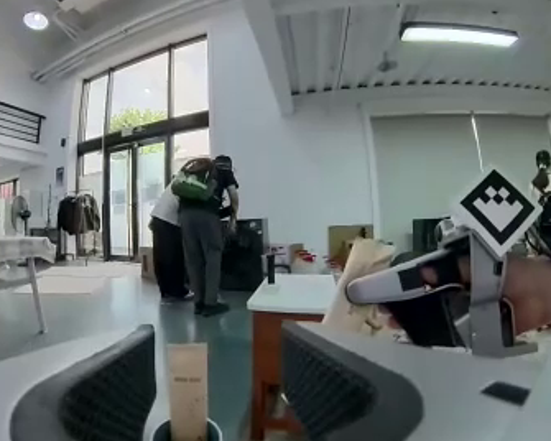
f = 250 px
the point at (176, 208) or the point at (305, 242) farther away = point at (305, 242)
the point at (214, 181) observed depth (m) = 1.92
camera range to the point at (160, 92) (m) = 4.10
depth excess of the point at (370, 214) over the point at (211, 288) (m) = 1.33
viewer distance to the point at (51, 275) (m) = 2.77
